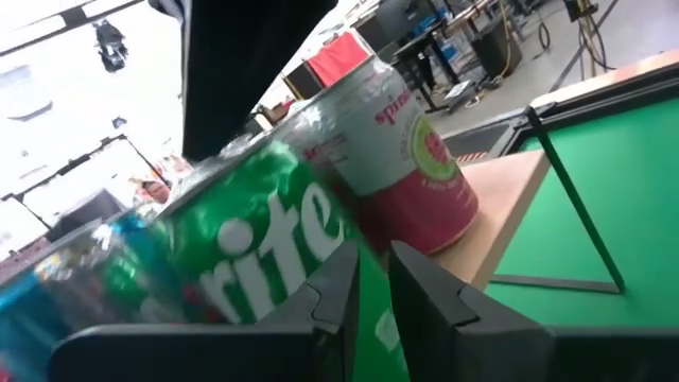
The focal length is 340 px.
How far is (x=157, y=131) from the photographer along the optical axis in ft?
12.29

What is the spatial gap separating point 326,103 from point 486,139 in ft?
9.64

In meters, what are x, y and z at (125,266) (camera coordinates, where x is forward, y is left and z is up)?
(0.118, 0.075, -0.025)

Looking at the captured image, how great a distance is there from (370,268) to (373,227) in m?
0.08

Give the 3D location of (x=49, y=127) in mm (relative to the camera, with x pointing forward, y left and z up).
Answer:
(3275, 2825, 637)

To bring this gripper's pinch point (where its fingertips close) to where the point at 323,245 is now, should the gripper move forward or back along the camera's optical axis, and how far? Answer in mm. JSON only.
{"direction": "forward", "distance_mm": 21}

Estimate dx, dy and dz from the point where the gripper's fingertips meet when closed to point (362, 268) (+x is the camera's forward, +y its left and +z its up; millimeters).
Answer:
(27, 2, -11)

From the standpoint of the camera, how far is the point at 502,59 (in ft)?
12.62

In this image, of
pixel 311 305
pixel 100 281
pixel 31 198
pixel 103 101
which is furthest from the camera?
pixel 103 101

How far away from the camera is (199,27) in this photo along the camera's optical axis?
0.346 ft

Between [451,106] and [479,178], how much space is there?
4274mm

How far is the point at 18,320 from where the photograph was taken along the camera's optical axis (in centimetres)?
10.5

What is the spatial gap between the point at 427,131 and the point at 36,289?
0.19 m

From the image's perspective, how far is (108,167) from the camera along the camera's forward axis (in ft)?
11.22

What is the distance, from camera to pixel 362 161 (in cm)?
19.6

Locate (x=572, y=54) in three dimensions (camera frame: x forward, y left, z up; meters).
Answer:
(3.150, -2.130, 1.291)

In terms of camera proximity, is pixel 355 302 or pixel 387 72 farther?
pixel 387 72

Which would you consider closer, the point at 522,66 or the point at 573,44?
the point at 573,44

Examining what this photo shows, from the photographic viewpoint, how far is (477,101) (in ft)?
12.38

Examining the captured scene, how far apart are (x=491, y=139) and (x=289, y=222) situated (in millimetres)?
2959

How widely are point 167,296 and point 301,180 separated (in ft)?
0.21

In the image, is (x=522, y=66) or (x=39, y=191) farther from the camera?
(x=522, y=66)

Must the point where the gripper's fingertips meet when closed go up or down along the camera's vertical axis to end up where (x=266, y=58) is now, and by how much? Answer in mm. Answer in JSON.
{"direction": "up", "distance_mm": 67}

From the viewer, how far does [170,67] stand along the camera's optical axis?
3881mm

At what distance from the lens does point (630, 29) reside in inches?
107.84

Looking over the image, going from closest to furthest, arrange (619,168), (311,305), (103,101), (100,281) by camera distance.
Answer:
(311,305) → (100,281) → (619,168) → (103,101)

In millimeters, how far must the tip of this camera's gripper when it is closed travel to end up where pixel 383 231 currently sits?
107
